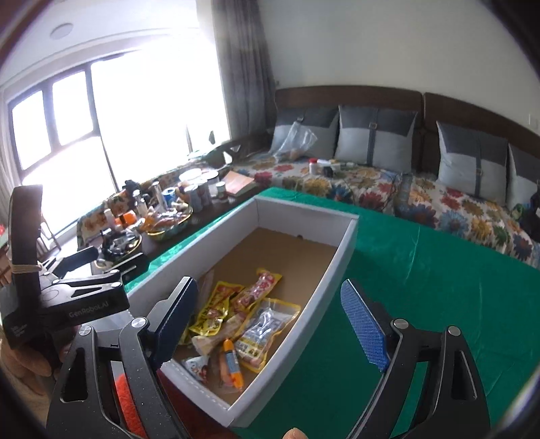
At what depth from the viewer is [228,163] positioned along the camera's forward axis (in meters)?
1.617

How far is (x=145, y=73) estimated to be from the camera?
174.5 cm

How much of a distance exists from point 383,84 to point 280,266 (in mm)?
1479

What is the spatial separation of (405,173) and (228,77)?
1.620 metres

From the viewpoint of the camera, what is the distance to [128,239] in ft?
2.421

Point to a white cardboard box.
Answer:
(340,270)

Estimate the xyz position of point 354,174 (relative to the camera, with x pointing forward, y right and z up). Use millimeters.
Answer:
(1154, 519, 300)

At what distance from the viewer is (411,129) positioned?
1.011m

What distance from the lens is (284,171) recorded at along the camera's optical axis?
4.301 feet

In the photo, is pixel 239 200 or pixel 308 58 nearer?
pixel 239 200

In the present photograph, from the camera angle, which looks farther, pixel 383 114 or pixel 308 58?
pixel 308 58

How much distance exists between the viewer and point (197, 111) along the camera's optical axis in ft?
6.651

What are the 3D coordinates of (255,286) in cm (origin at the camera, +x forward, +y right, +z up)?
(44.4, -2.6, -13.7)

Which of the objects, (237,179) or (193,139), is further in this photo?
(193,139)

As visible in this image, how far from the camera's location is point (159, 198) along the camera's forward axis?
0.971 meters

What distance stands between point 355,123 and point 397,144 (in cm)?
32.1

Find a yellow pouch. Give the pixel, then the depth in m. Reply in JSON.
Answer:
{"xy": [214, 310], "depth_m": 0.384}

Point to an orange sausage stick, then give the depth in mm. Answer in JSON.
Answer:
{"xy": [231, 366], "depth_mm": 282}

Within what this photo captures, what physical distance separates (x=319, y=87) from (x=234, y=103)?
0.756 m

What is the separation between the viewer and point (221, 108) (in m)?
1.723
